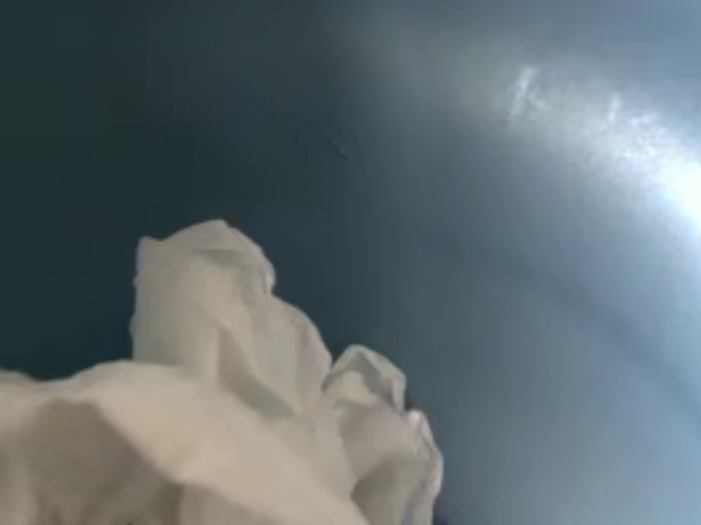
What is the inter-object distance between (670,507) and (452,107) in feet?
0.18

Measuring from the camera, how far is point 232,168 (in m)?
0.09

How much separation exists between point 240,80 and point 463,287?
0.03 m

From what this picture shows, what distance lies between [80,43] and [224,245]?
2.5 centimetres

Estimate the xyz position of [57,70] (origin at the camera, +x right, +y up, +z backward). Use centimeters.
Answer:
(-2.9, 1.9, -8.4)

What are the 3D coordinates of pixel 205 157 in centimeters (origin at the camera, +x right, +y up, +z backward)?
(-1.5, 1.1, -8.8)

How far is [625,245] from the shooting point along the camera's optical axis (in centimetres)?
9.9

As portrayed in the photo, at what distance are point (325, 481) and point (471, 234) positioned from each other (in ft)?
0.10

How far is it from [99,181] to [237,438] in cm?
3.0

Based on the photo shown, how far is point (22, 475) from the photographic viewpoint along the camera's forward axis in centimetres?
8.7

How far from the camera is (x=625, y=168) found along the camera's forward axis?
0.312 ft

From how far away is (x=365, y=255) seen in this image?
0.10m

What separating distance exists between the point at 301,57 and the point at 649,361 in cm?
5.2

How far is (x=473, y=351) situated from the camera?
100 millimetres

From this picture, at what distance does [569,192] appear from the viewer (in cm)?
9.7

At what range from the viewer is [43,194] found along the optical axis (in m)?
0.09

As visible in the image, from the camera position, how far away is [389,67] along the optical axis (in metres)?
0.09

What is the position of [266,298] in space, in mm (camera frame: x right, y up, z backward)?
(-9, -4, -93)
